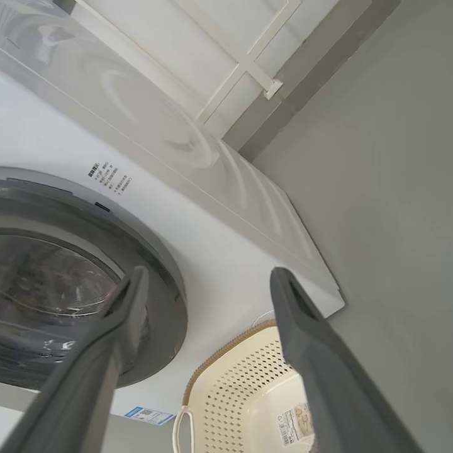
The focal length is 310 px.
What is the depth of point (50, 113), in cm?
34.6
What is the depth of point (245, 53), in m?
1.202
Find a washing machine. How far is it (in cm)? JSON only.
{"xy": [11, 175], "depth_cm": 37.3}
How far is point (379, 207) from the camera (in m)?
0.659
